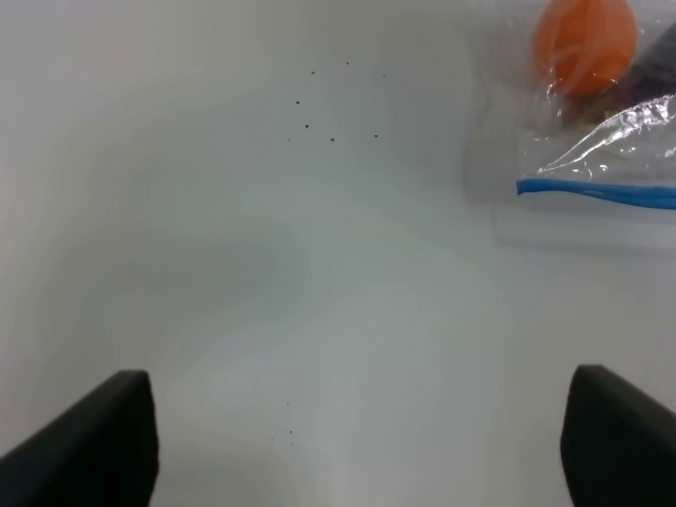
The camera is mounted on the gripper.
The lateral correction needed for the bag near (623,138) is to the right.
The fingertips would come level with the bag near (623,138) after a forward move of 36.0 centimeters.
